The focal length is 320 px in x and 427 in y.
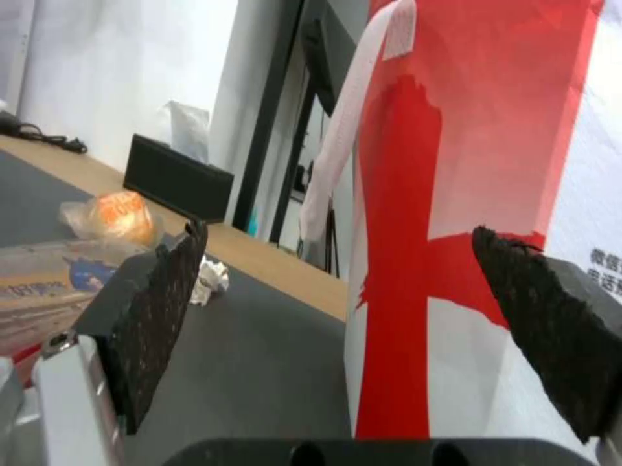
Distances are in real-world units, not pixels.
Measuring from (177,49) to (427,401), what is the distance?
33.37 inches

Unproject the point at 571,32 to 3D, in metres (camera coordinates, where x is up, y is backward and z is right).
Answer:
(0.064, -0.132, 0.110)

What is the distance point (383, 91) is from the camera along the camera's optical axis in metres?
0.203

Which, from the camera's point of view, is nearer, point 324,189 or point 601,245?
point 601,245

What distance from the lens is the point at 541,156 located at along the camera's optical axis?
130mm

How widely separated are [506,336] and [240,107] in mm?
904

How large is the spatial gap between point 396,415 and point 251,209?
0.849 metres

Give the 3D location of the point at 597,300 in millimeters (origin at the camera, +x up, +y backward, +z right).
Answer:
(-13, -79, 72)

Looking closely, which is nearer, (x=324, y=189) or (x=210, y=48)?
(x=324, y=189)

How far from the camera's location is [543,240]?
0.410ft

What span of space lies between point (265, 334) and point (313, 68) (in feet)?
2.521

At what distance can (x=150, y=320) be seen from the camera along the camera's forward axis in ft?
0.278

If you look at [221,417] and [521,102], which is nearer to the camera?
[521,102]

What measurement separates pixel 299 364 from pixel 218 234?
34.7cm

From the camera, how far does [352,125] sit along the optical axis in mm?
199

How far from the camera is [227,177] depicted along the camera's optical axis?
76.7 centimetres

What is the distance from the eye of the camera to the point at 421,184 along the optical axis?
164mm

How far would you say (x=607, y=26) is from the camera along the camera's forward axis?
12.9 cm

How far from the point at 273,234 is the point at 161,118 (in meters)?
0.740

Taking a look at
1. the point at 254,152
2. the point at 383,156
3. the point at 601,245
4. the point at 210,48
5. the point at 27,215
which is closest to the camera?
the point at 601,245

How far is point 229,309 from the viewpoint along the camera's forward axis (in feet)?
1.254

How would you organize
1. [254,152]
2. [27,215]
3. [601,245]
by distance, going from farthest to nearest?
[254,152] → [27,215] → [601,245]

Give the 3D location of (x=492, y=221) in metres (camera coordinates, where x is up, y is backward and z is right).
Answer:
(0.004, -0.136, 0.078)
